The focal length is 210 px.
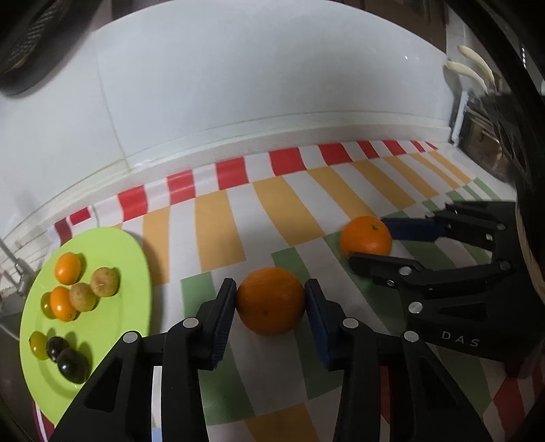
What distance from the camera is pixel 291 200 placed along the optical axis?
0.217 meters

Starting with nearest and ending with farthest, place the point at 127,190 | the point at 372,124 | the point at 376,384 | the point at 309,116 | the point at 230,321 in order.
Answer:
the point at 376,384 → the point at 230,321 → the point at 127,190 → the point at 309,116 → the point at 372,124

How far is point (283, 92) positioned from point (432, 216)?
0.734 ft

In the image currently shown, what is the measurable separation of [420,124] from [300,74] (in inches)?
11.84

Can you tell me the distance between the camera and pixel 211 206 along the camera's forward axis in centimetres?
21.9

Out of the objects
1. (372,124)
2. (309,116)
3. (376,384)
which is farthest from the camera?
(372,124)

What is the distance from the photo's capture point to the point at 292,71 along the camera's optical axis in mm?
209

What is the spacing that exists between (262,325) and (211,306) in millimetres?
29

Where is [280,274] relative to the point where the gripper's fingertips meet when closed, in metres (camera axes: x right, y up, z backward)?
(0.006, 0.012, 0.020)

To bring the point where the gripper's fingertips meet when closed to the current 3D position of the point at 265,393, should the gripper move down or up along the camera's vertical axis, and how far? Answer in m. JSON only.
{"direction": "down", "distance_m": 0.061}

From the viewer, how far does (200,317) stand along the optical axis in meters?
0.082

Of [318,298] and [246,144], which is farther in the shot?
[246,144]

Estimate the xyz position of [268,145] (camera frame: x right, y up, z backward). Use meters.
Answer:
(-0.002, 0.112, -0.257)

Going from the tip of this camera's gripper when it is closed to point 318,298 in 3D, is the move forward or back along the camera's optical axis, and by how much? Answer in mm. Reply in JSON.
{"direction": "back", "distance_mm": 35}

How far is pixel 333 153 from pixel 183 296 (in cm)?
26.1

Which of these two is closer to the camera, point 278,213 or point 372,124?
point 278,213

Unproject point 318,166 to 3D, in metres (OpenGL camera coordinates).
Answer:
(0.065, 0.085, -0.263)

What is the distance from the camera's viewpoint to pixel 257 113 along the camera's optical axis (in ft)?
0.779

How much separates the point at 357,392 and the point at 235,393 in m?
0.088

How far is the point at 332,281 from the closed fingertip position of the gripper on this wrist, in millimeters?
50

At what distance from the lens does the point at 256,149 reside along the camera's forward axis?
0.255 metres

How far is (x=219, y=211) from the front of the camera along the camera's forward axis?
21.1cm

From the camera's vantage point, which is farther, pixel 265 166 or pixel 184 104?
pixel 265 166

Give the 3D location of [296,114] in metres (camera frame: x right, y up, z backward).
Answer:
(0.036, 0.160, -0.255)

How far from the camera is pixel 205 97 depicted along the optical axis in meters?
0.201

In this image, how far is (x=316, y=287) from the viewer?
0.106 metres

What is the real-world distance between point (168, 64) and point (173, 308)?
24.5 cm
